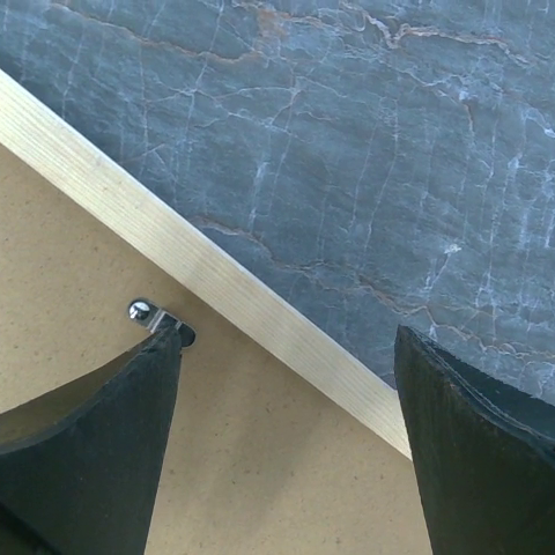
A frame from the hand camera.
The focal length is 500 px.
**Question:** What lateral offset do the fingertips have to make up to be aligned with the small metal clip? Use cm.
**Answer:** Maybe 4.3 cm to the left.

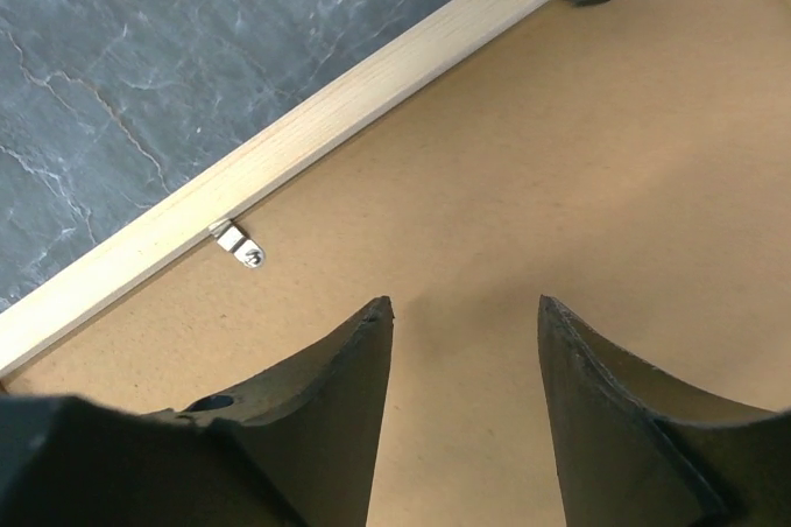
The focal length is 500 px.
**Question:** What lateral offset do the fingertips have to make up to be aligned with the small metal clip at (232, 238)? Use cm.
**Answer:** Maybe 8.0 cm to the left.

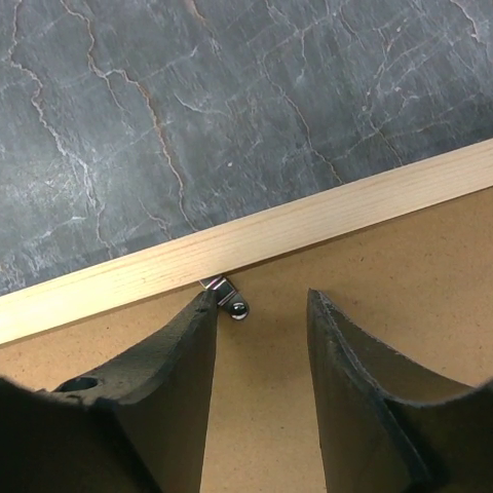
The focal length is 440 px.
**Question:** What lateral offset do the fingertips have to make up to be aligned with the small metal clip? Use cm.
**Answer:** Maybe 1.1 cm to the left.

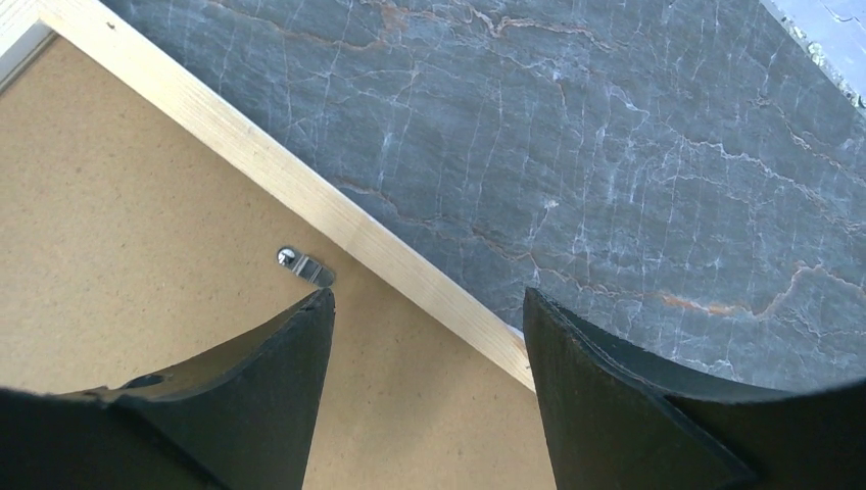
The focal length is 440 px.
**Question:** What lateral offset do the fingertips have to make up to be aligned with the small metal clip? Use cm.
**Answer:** Maybe 4.8 cm to the left.

